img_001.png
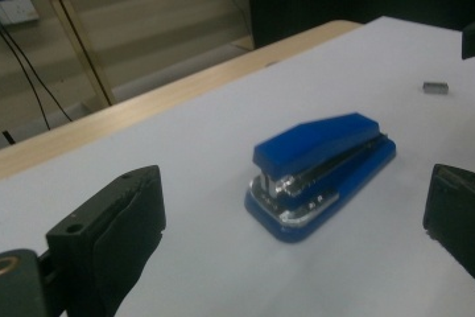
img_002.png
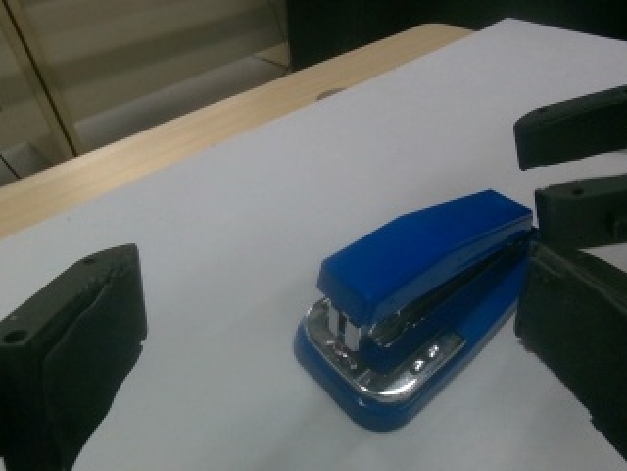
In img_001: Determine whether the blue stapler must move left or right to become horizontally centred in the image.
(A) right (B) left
(B)
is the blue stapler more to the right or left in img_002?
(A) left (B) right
(B)
